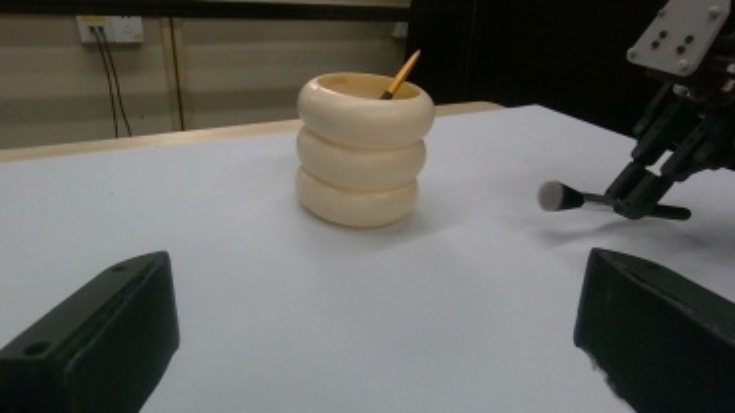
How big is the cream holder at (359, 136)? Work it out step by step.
Actual size: about 9.5 cm
Opposite edges: (297, 147), (424, 153)
Size in the image = sqrt((424 - 297)^2 + (153 - 147)^2) = 127 px
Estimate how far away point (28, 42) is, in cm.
114.7
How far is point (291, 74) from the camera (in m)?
1.667
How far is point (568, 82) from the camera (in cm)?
118.2
